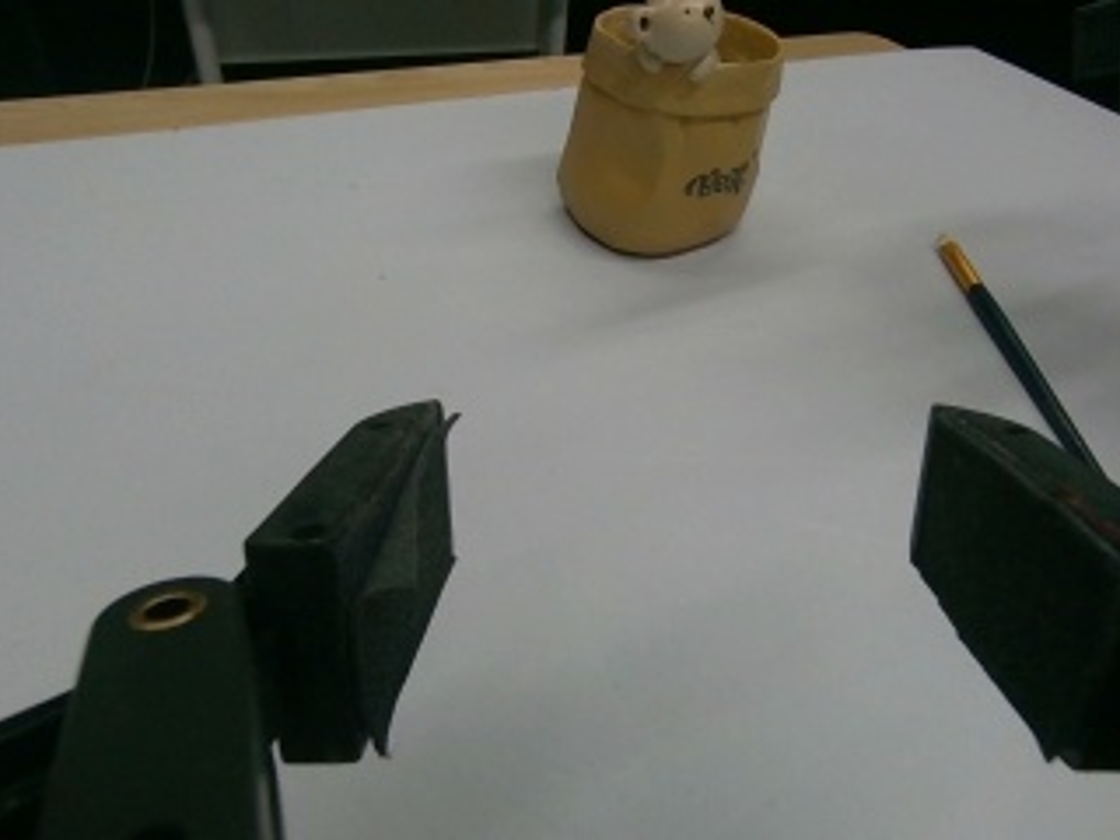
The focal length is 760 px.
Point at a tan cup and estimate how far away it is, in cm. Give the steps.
Pixel: (656, 169)
Edge pixels: (576, 110), (757, 151)
Apparent size = sqrt((757 - 576)^2 + (151 - 110)^2) = 186 px
Real size ≈ 7.4 cm
Distance = focal length * real size / apparent size = 760 * 7.4 / 186 = 30.2 cm
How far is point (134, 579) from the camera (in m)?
0.181
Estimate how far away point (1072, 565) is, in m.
0.072
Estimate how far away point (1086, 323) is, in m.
0.329
